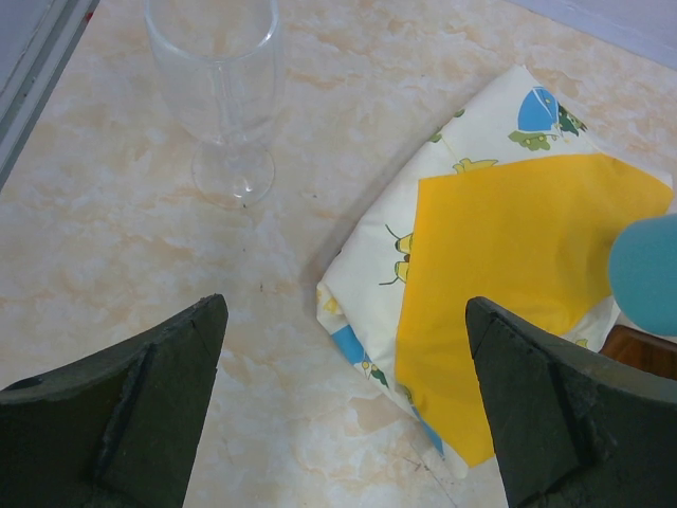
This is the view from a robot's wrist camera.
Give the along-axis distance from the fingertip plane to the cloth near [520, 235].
15.0 centimetres.

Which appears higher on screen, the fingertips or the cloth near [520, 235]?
The cloth near [520, 235].

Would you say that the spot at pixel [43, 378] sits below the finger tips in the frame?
Yes.

